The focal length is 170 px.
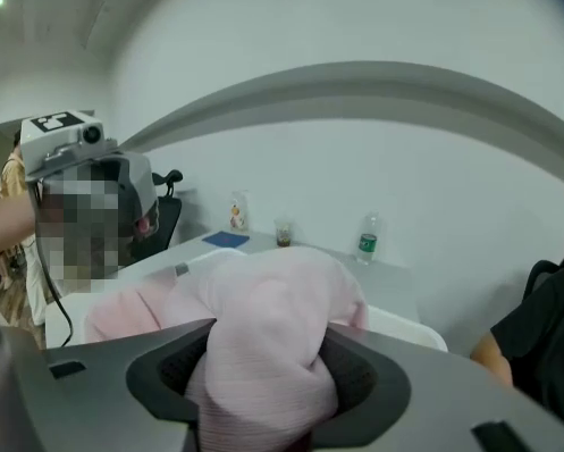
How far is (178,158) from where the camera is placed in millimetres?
1130

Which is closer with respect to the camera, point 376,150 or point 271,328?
point 271,328

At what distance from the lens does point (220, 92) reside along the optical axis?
674 mm

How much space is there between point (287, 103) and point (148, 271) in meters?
0.911

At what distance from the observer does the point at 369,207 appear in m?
0.655

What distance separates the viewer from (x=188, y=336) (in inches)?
2.74

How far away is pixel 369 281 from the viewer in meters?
0.562

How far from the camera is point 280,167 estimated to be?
0.792 m

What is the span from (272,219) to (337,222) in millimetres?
329

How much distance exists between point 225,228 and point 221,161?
0.397 metres

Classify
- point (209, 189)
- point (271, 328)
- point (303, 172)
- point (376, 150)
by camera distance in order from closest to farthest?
point (271, 328), point (376, 150), point (303, 172), point (209, 189)

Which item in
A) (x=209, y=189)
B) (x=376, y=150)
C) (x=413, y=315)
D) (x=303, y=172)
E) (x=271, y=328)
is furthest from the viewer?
(x=209, y=189)

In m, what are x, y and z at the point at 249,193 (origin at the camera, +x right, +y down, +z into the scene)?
(-0.178, -0.178, 0.920)

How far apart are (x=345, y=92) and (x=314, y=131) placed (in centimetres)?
19.7

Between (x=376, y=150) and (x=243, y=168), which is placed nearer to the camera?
(x=376, y=150)

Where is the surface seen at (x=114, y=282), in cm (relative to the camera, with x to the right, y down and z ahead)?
(-61.4, 19.6, 44.4)

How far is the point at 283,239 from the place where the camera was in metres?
0.779

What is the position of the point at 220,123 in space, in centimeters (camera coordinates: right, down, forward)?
(-33.7, -59.0, 87.3)

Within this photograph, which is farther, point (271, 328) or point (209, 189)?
point (209, 189)

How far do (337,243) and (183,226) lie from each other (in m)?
1.241

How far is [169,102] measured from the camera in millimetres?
819

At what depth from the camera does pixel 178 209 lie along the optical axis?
0.934 metres

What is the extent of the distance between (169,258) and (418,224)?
1023mm
